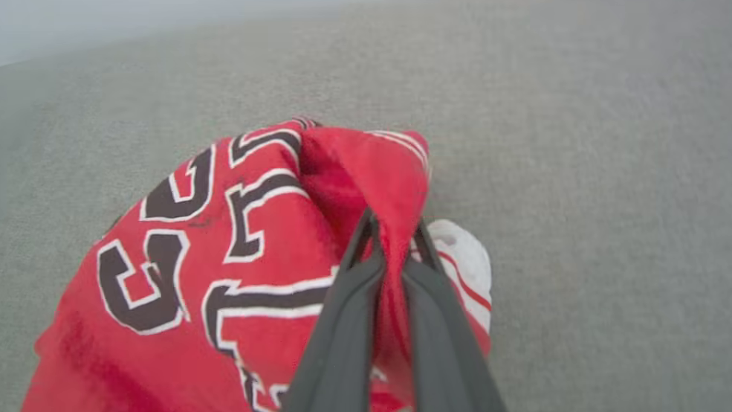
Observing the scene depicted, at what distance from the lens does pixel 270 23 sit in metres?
0.356

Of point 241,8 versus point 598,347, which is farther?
point 241,8

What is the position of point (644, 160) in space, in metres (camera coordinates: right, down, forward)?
(0.168, -0.028, 0.206)

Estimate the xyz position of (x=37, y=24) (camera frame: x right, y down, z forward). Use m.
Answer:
(-0.539, -0.297, 0.585)

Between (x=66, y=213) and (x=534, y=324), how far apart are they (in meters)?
0.332

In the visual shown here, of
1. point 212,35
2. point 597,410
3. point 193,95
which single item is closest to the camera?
point 597,410

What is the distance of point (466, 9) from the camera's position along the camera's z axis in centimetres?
30.4

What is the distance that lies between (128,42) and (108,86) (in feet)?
0.258

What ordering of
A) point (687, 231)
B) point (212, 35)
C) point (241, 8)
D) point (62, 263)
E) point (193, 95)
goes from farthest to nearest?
1. point (241, 8)
2. point (212, 35)
3. point (193, 95)
4. point (62, 263)
5. point (687, 231)

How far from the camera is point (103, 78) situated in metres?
0.365

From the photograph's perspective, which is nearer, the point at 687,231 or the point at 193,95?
the point at 687,231

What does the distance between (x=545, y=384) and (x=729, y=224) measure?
136 millimetres

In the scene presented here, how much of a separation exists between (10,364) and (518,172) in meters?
0.347

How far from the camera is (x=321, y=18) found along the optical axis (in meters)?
0.342

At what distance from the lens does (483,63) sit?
264 mm

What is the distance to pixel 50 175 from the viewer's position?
0.306m

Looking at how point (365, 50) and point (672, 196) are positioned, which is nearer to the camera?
point (672, 196)

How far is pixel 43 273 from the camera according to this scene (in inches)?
10.22

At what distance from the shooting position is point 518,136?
0.228 metres

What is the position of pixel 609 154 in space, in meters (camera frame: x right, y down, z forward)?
(0.150, -0.032, 0.212)

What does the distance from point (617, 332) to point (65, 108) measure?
0.476m

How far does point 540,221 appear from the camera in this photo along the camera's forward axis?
0.202 meters

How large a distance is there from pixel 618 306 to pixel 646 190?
7.2cm
